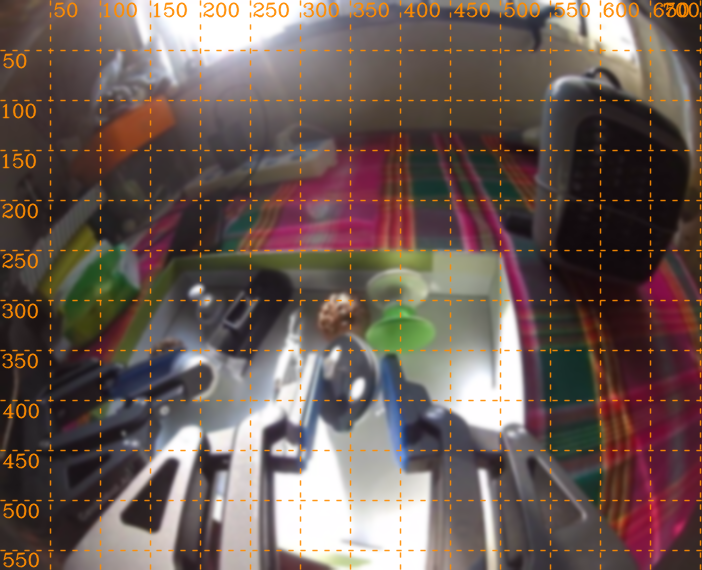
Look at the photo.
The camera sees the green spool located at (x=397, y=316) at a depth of 12.0 cm.
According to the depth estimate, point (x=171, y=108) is 36.5 cm from the camera.
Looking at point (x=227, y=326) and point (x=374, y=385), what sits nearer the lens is point (x=374, y=385).
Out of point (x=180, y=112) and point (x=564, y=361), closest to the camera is point (x=564, y=361).
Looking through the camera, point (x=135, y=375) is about 10.9 cm away.
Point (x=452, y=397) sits 11.6 cm from the camera.
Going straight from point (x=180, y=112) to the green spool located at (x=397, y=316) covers 58.5 cm.
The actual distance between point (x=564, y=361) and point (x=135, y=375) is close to 23.6 cm.
